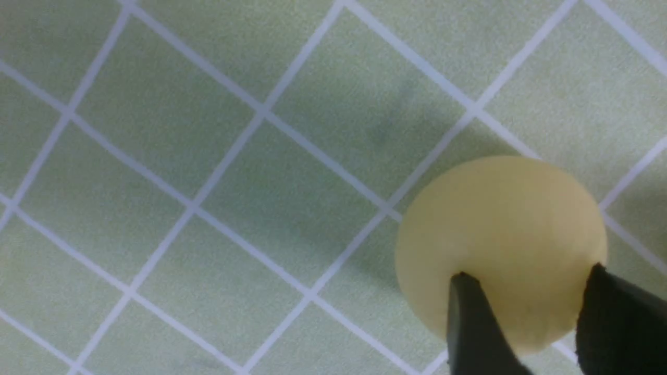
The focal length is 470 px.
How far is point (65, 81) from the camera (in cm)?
15.5
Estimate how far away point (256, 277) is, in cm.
16.5
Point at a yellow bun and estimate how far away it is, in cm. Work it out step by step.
Pixel: (503, 224)
Endpoints: (399, 230), (589, 270)
Size in pixels = sqrt((589 - 399)**2 + (270 - 230)**2) = 194 px
Actual size ~ 4.6 cm
Depth = focal length * actual size / size in pixels = 470 * 4.6 / 194 = 11.1 cm
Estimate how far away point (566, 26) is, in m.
0.14
